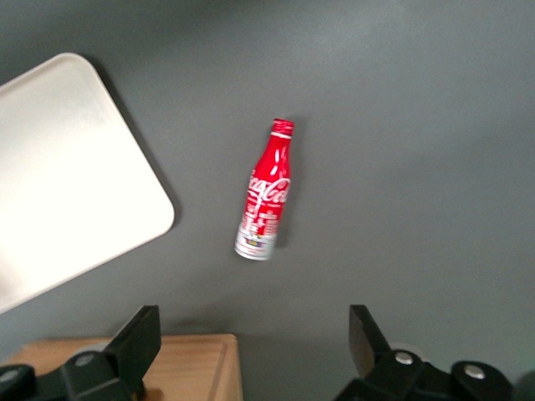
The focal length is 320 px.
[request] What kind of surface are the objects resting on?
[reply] They are resting on a plain, smooth grey surface.
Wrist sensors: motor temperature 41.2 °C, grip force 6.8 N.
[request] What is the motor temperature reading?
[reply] 41.2 °C
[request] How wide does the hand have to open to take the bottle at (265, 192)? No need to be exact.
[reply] 2 in.
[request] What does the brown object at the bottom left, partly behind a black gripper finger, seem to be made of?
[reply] It seems to be made of wood.
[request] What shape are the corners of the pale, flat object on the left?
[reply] Rounded
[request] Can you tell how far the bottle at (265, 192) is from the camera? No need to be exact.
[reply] 16 in.
